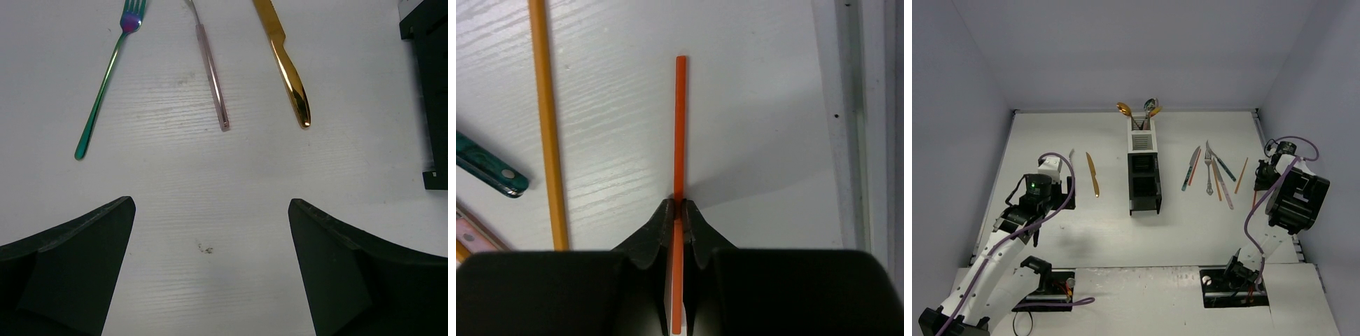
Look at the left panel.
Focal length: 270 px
Is the gold knife near (284, 58) on the left or right of the gripper as seen in the photo? Reply in plain English.
In the photo, the gold knife near (284, 58) is found to the right of the gripper.
Determine the left-right offset of the teal fork near (106, 80) from the fingertips. Roughly is fine. Reply in plain English.
The left-right offset of the teal fork near (106, 80) with respect to the end effector is 12 cm to the left.
I want to know how far the gold knife near (284, 58) is from the camera. Roughly is fine. Reply in plain English.
From the viewpoint of this photo, the gold knife near (284, 58) is 30 cm away.
Could you estimate how far the pink handle near (211, 78) is from the camera? Roughly is fine. Reply in plain English.
From the viewpoint of this photo, the pink handle near (211, 78) is 30 cm away.
